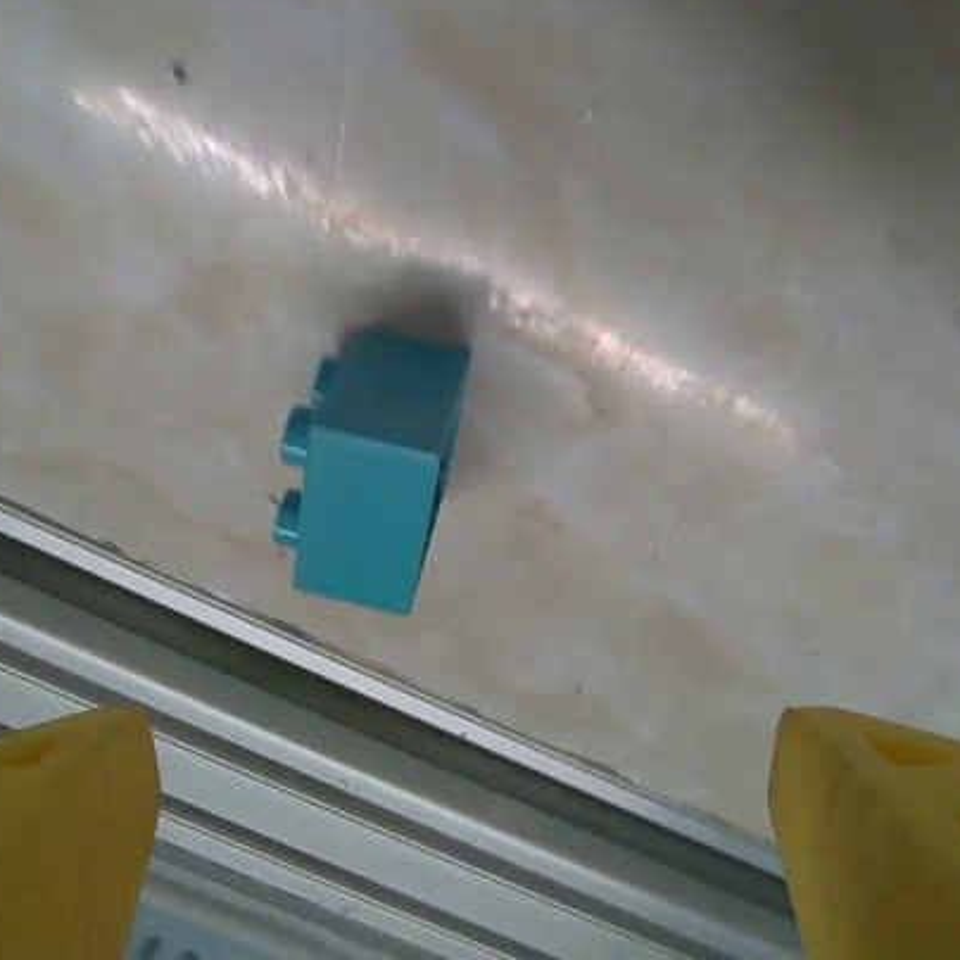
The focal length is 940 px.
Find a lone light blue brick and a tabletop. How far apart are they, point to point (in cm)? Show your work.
Lone light blue brick: pixel (376, 466), depth ≈ 13.2 cm
Tabletop: pixel (840, 105), depth ≈ 12.9 cm
Difference in the image plane ≈ 8.2 cm
Depth difference = 13.2 - 12.9 = 0.3 cm
Total distance = √(difference in the image plane² + depth difference²) = √(8.2² + 0.3²) = 8.2 cm
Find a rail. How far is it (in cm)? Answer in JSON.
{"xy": [55, 604], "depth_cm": 21.1}
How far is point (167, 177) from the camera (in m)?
0.149
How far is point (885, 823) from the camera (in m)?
0.071
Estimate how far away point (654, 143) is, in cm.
13.5
